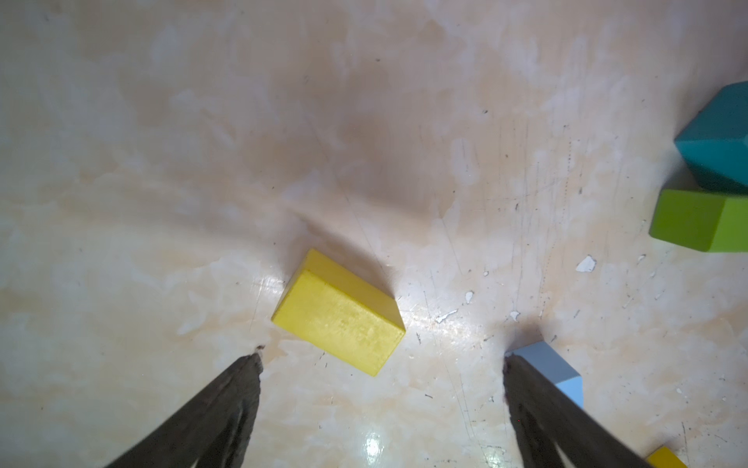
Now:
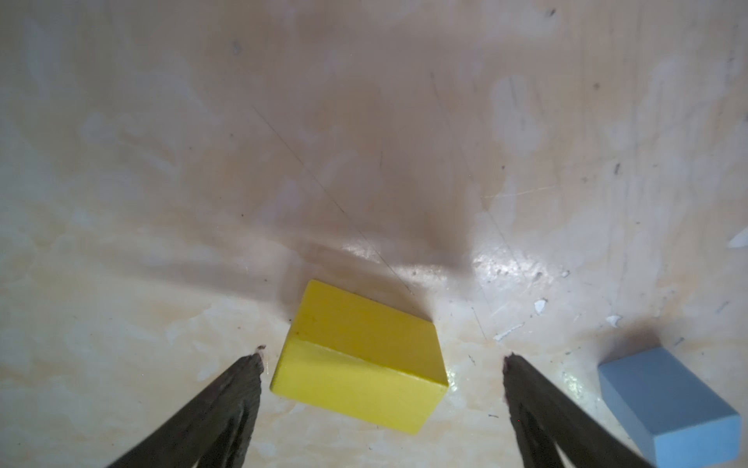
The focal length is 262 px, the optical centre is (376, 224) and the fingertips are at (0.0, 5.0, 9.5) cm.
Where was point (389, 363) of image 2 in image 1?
[367, 308]
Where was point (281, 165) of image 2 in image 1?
[313, 158]
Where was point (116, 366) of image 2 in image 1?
[98, 309]
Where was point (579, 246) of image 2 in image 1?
[495, 254]
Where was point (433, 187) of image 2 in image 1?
[410, 195]
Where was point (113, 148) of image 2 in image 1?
[190, 118]
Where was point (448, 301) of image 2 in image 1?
[408, 283]
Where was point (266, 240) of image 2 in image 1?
[285, 210]
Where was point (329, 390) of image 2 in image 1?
[319, 324]
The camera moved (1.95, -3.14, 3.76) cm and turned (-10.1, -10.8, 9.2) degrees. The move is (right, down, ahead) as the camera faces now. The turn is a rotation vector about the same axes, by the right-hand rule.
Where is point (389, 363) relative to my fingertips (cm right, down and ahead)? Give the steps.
Match in image 1: (367, 308)
Lens distortion: small
Without the rotation = (367, 308) rotated by (10.1, 10.8, -9.2) degrees = (426, 257)
Parallax in y = 257 - 363 = -106 px
Pixels from centre = 257 - 224 = 33 px
Depth = (focal length * move down - pixels from centre * move ahead) / parallax = (262 * (-3.14) - 33 * 3.76) / (-106) = (-822.68 - 124.08) / (-106) = -946.76 / (-106) = 8.9 cm
Right of the camera ≈ 0.5 cm
Down from the camera ≈ 4.5 cm
From the fingertips = (right, down, depth) - fingertips = (0.5, 4.5, 8.9) - (0.0, 5.0, 9.5) = (0.5, -0.5, -0.6) cm
Would the fingertips close on that exact spot? yes
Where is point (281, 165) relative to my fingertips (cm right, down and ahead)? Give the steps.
Match in image 1: (313, 158)
Lens distortion: small
Without the rotation = (313, 158) rotated by (10.1, 10.8, -9.2) degrees = (348, 117)
Parallax in x = 348 - 281 = 67 px
Pixels from centre = 348 - 376 = -28 px
Depth = (focal length * move right - pixels from centre * move ahead) / parallax = (262 * 1.95 - (-28) * 3.76) / 67 = (510.9 - (-105.28)) / 67 = 616.18 / 67 = 9.2 cm
Right of the camera = (x - centre x) * depth / focal length = (281 - 376) * 9.2 / 262 = -3.3 cm
Down from the camera = (y - centre y) * depth / focal length = (165 - 224) * 9.2 / 262 = -2.1 cm
From the fingertips = (right, down, depth) - fingertips = (-3.3, -2.1, 9.2) - (0.0, 5.0, 9.5) = (-3.3, -7.1, -0.3) cm
Would the fingertips close on that exact spot? no
